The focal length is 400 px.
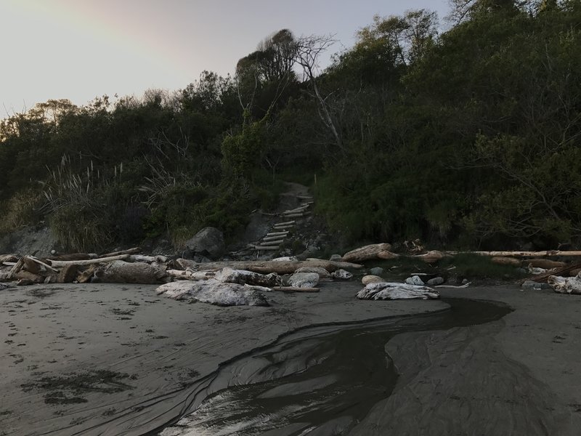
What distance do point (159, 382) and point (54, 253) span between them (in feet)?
51.9

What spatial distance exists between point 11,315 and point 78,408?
134 inches

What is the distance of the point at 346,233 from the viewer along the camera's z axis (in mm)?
14289

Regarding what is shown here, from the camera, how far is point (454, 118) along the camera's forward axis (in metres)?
12.2

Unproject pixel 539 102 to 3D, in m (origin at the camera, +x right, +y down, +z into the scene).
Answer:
(6.73, -3.13, 10.86)

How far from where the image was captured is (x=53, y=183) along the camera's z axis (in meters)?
22.4

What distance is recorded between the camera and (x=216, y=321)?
5.09m

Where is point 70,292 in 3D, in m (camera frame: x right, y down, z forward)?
(-4.02, 1.36, 7.35)

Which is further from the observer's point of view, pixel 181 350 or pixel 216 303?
pixel 216 303

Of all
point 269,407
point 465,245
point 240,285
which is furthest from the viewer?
point 465,245

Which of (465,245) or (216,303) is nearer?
(216,303)

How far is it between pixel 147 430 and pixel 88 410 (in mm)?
475

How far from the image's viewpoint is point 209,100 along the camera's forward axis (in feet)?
94.4

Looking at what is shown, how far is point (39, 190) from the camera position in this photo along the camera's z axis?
2253 cm

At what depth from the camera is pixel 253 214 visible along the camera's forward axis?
17.9 metres

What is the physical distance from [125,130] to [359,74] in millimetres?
14731

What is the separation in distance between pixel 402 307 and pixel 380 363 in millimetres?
2635

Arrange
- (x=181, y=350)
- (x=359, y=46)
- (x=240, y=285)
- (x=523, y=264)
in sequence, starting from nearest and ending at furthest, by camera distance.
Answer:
(x=181, y=350) < (x=240, y=285) < (x=523, y=264) < (x=359, y=46)

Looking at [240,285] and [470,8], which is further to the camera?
[470,8]

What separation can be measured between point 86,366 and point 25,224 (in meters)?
21.7

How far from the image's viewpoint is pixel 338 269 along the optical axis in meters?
10.6

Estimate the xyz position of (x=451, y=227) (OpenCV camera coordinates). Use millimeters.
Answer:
(5086, 287, 12727)

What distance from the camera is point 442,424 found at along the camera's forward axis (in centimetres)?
243
